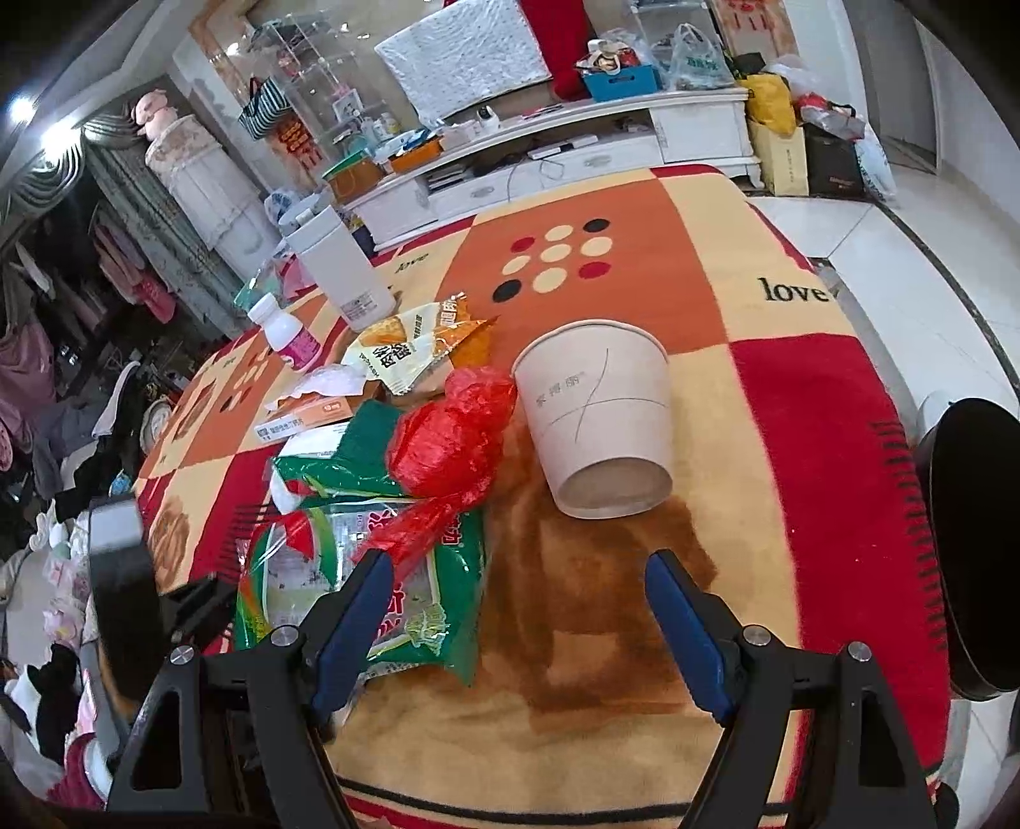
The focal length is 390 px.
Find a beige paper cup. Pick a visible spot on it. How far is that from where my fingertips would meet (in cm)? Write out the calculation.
Where the fingertips would meet: pixel (516, 561), depth ≈ 12.9 cm
Beige paper cup: pixel (593, 381), depth ≈ 16.9 cm
Forward = object depth - fingertip depth = 16.9 - 12.9 = 4.0 cm
Right of the fingertips ≈ 3.4 cm
Down from the fingertips ≈ -6.8 cm
Distance = sqrt(forward^2 + right^2 + down^2) = sqrt(4.0^2 + 3.4^2 + (-6.8)^2) = 8.6 cm
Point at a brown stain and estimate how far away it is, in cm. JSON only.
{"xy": [568, 631], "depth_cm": 16.2}
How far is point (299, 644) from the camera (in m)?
0.069
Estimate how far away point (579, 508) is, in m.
0.175
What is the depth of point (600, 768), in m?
0.120
